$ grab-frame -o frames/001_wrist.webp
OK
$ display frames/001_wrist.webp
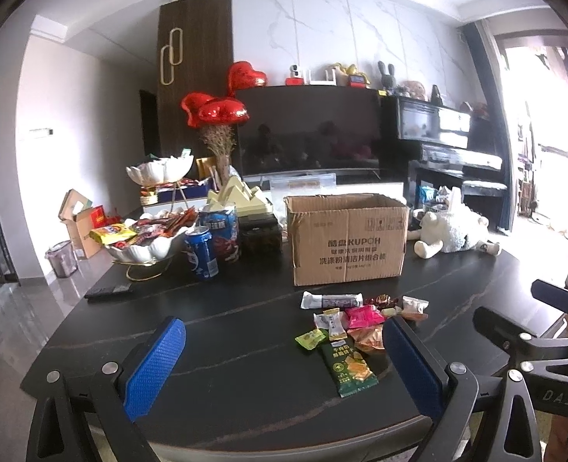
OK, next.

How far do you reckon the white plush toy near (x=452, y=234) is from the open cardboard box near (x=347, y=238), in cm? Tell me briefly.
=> I'd say 34.5 centimeters.
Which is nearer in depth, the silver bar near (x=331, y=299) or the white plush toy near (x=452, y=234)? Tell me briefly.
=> It's the silver bar.
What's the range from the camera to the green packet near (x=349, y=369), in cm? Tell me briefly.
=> Close to 26.1 centimeters.
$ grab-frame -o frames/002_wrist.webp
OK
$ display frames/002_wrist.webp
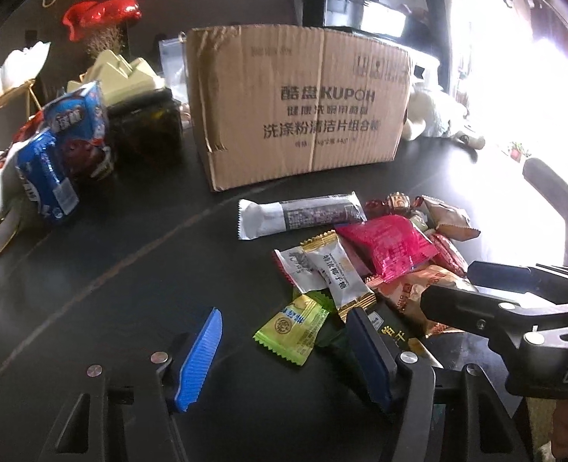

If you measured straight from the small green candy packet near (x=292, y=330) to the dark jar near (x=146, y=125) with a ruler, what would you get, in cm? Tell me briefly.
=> Estimated: 32.1 centimeters.
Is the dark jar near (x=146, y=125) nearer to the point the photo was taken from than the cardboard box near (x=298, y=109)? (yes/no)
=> No
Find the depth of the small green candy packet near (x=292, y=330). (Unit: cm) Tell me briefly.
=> Approximately 12.4 centimeters.
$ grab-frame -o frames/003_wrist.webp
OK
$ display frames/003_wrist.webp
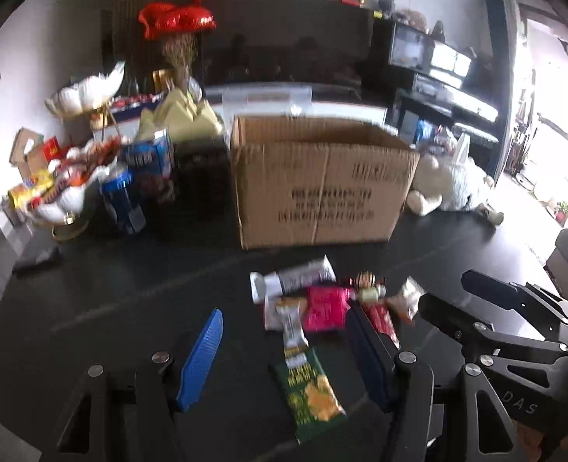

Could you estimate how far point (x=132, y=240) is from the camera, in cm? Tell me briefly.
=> Looks like 33.9 centimeters.
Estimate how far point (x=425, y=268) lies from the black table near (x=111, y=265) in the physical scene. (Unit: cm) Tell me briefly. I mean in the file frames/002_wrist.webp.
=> Around 23.9 centimeters, point to point.
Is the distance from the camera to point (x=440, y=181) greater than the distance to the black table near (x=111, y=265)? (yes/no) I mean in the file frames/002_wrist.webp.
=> Yes
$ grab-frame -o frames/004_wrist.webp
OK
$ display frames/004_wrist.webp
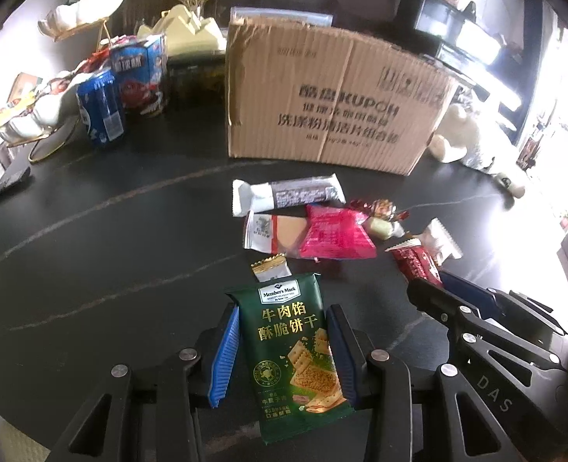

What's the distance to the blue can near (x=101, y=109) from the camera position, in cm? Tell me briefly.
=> 21.6 centimeters.
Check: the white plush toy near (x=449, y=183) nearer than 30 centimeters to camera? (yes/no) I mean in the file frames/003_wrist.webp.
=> No
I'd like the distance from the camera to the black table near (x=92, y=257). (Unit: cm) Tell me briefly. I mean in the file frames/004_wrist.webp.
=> Roughly 16.2 centimeters from the viewpoint.
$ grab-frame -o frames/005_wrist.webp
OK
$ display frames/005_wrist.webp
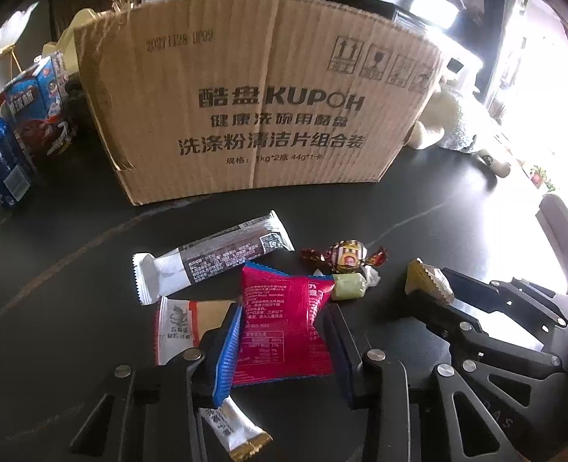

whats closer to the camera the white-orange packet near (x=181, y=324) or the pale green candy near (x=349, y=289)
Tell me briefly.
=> The white-orange packet is closer.
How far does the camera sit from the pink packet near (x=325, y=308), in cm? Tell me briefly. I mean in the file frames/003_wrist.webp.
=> Approximately 23.5 centimeters.
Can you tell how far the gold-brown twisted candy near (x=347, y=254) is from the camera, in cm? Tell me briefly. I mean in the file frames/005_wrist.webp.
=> About 15.5 centimeters.
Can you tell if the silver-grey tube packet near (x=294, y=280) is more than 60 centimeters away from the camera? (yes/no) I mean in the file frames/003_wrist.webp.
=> No
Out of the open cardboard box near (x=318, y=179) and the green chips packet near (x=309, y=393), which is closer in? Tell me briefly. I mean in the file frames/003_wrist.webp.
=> It looks like the green chips packet is nearer.
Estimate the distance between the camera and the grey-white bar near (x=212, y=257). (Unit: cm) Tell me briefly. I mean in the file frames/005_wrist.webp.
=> Close to 14.2 centimeters.
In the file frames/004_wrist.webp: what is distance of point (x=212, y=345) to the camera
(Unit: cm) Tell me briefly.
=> Looks like 8.1 centimeters.
